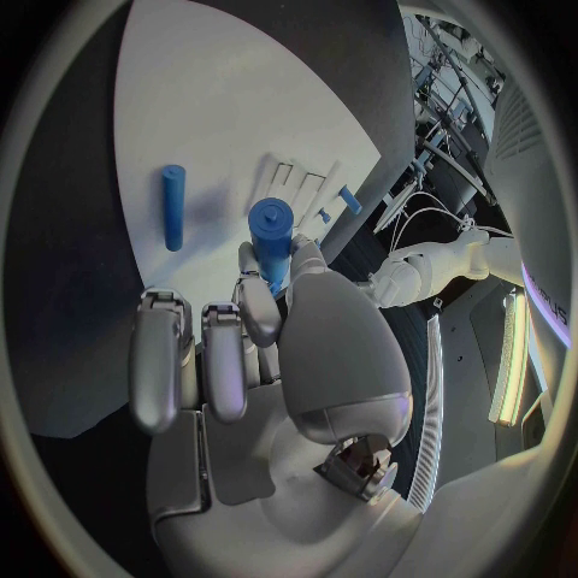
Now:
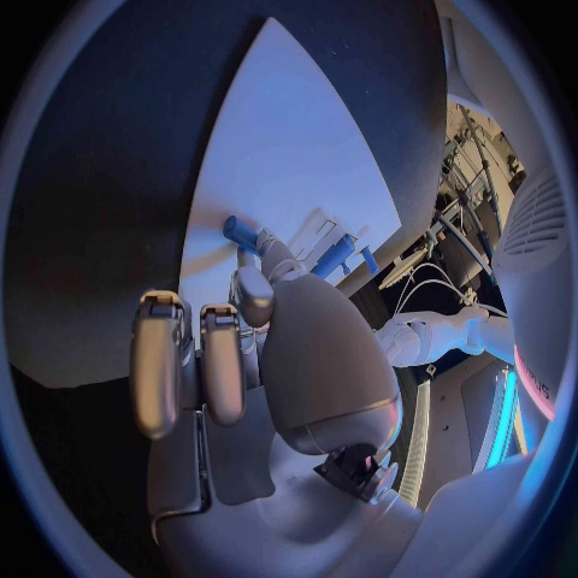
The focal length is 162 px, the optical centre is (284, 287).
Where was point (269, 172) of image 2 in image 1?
[190, 135]
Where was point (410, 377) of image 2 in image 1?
[417, 312]
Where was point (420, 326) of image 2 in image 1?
[418, 259]
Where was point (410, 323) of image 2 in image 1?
[406, 258]
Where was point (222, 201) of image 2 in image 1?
[151, 187]
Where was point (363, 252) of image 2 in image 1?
[341, 194]
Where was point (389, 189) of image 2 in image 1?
[354, 115]
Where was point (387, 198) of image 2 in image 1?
[353, 125]
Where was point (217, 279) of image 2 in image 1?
[182, 269]
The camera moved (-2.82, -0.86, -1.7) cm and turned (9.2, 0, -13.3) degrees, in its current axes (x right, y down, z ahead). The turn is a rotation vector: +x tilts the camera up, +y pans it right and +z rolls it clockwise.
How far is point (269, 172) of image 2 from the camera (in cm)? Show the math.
Match in image 1: (190, 135)
Lens distortion: too large to triangulate
Estimated depth ≈ 9.7 cm
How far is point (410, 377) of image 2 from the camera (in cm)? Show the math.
Match in image 1: (417, 312)
Lens distortion: too large to triangulate
Estimated depth ≈ 199.3 cm
